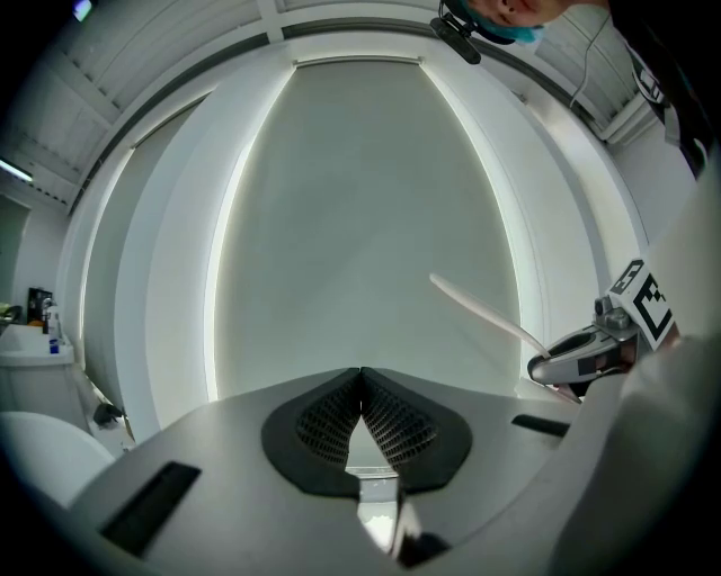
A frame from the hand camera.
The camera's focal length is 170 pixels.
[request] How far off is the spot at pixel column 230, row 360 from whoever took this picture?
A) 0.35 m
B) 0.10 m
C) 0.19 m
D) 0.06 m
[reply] A
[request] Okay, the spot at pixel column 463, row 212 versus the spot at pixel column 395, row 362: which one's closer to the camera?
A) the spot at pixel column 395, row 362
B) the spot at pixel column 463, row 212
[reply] A
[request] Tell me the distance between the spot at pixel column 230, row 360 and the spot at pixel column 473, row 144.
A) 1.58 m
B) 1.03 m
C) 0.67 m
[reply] B
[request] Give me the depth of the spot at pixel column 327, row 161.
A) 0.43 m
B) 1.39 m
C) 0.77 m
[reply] A
